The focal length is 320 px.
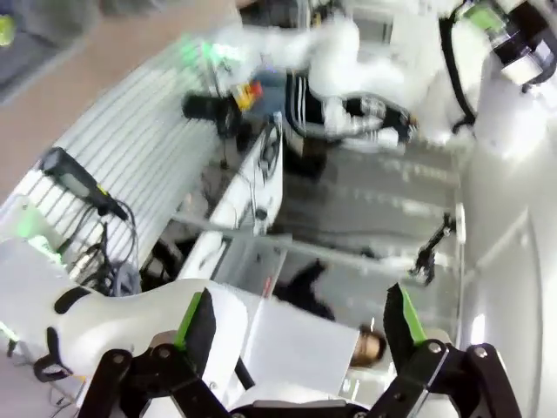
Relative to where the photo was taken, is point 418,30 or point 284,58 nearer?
point 284,58

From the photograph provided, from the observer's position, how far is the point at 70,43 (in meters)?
0.205

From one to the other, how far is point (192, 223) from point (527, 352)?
212.4cm

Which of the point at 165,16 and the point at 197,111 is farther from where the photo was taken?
the point at 197,111

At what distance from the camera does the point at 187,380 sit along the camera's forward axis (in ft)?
0.278

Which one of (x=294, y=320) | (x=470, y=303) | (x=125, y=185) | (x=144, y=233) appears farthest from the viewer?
(x=470, y=303)

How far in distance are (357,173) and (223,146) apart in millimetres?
2584

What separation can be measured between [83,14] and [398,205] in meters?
3.307

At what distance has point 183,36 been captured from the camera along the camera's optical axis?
1.534ft

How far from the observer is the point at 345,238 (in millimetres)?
3014

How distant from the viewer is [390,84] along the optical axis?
2.345ft

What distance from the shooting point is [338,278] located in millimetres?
2899

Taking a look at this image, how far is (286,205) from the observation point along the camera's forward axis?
321.9 centimetres

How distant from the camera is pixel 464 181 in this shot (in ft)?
11.295

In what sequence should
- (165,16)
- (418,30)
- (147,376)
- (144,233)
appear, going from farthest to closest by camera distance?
(418,30) → (144,233) → (165,16) → (147,376)

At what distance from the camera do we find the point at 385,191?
3305 millimetres

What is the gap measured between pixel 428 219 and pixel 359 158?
1.078 m

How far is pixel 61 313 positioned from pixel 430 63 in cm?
362.1

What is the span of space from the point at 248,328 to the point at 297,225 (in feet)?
7.781

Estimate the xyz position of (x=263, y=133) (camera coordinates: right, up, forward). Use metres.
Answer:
(-0.069, 0.303, 1.169)

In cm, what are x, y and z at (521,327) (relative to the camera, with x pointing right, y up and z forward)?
(166.1, -79.0, 162.0)

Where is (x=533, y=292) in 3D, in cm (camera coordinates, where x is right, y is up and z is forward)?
(172.3, -53.6, 160.7)
